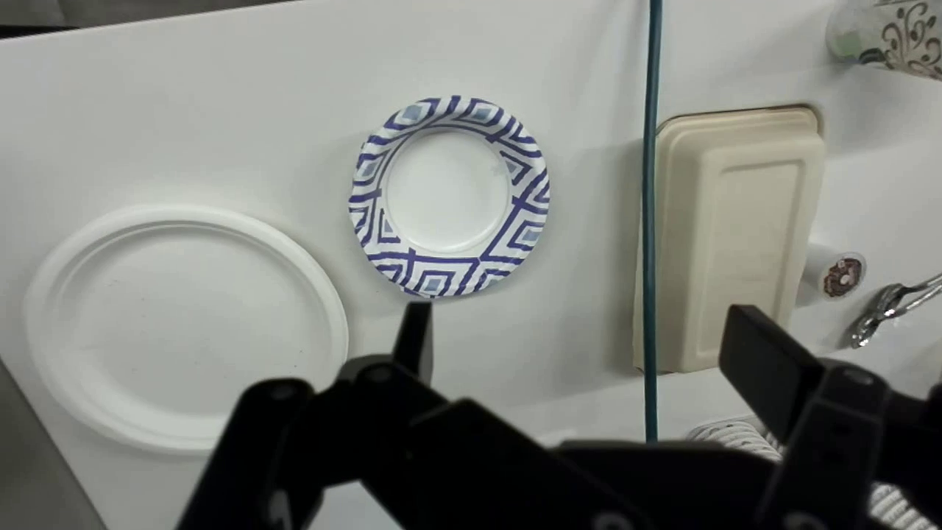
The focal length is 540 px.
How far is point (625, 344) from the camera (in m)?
0.53
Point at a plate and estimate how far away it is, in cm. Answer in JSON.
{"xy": [450, 196], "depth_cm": 42.9}
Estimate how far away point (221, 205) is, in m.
0.40
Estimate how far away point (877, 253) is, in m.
0.55
